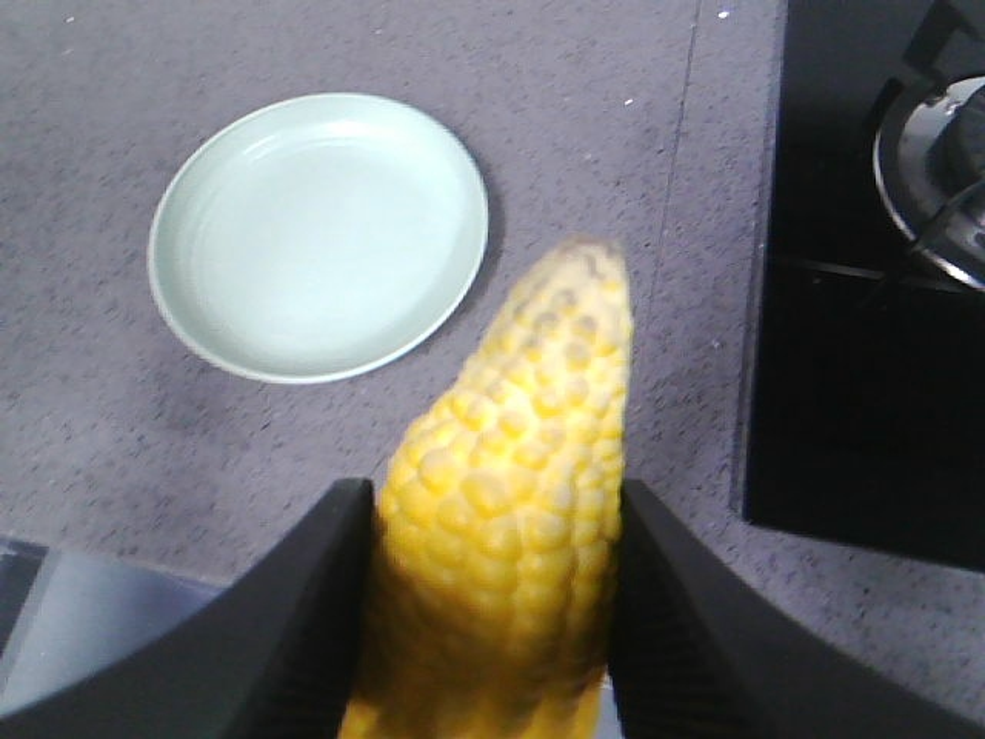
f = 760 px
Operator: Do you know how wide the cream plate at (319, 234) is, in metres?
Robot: around 0.194 metres
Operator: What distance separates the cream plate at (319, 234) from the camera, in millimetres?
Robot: around 464 millimetres
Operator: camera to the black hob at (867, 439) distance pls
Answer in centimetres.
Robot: around 39.7 centimetres
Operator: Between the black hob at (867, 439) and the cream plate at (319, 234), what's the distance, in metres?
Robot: around 0.327 metres
